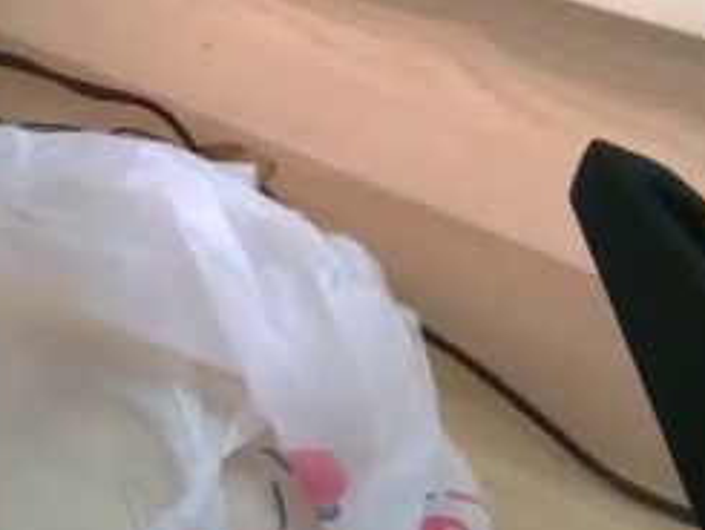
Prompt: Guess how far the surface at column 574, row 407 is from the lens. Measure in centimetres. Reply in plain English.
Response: Somewhere near 41.2 cm.

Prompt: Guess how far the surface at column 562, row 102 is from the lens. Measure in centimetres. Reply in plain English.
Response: Somewhere near 47.4 cm.

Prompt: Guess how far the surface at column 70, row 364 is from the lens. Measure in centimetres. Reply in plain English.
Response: Somewhere near 31.2 cm.

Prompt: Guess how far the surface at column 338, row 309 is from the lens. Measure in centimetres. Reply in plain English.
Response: Somewhere near 30.6 cm.

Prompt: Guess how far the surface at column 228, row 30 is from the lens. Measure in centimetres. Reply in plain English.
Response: Somewhere near 53.2 cm.

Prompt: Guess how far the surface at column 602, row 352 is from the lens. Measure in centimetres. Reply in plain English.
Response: Somewhere near 45.0 cm.

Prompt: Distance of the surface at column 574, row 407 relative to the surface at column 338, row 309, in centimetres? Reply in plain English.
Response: About 14.7 cm.

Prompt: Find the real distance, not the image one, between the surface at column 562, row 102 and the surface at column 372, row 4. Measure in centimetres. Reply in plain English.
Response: Best guess: 10.4 cm.

